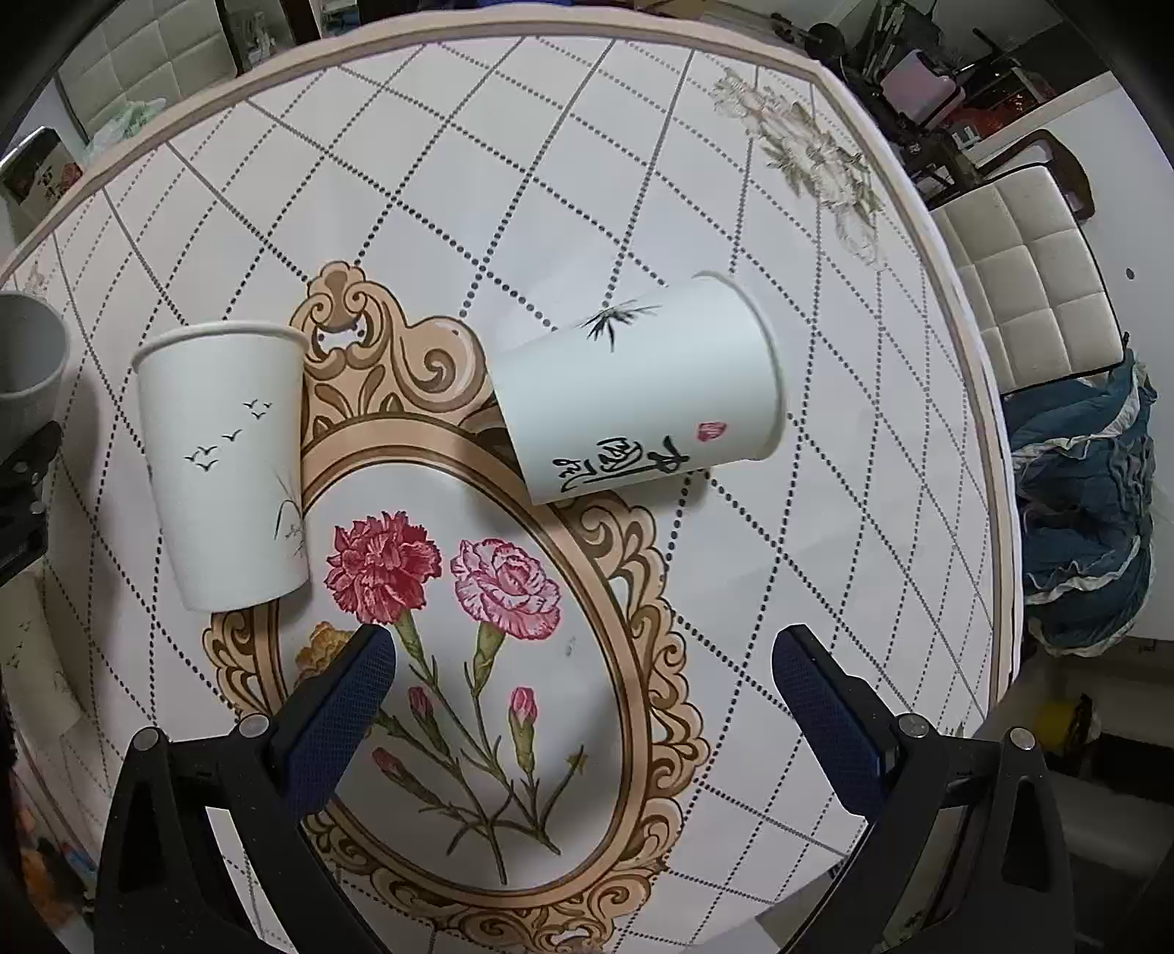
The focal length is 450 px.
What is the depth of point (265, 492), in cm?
11.4
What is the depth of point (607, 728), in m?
0.181
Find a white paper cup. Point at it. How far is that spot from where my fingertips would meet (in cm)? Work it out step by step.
Where the fingertips would meet: pixel (587, 623), depth ≈ 12.9 cm
White paper cup: pixel (666, 382), depth ≈ 12.7 cm
Forward = object depth - fingertip depth = 12.7 - 12.9 = -0.2 cm
Right of the fingertips ≈ 2.3 cm
Down from the fingertips ≈ -7.0 cm
Distance = √(forward² + right² + down²) = √((-0.2)² + 2.3² + (-7.0)²) = 7.4 cm
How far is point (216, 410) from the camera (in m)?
0.097
